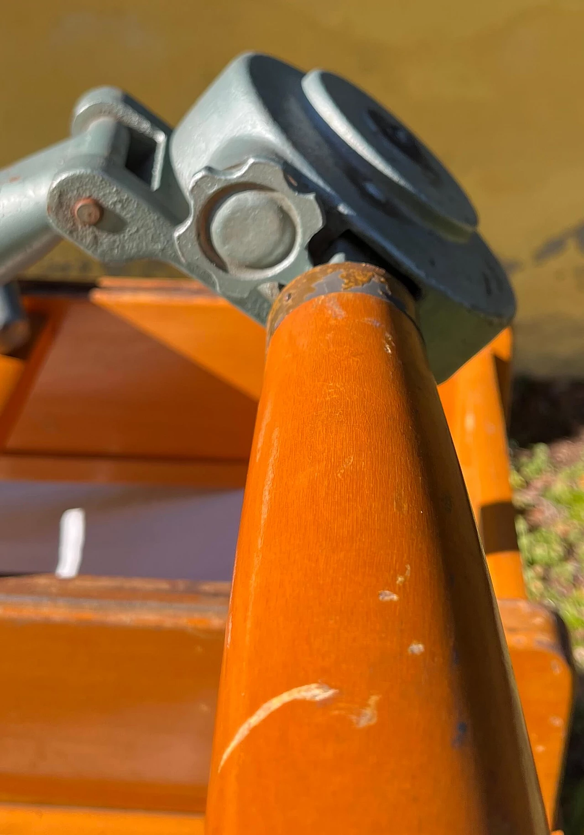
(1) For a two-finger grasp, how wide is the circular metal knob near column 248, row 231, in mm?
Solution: About 53 millimeters.
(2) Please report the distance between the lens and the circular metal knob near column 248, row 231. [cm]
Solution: About 34.0 centimeters.
